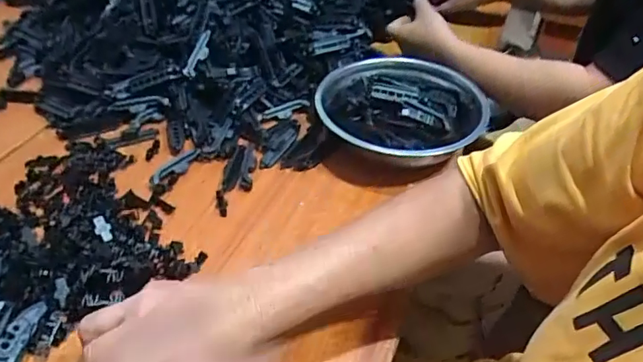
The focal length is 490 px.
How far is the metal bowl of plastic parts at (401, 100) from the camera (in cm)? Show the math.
Opposite edges: (314, 106), (489, 106)
Physical size ≈ 21.9 cm
Size in pixels = 489 - 314 = 175 px
Distance = focal length × physical size / size in pixels = 490 × 21.9 / 175 = 61.3 cm
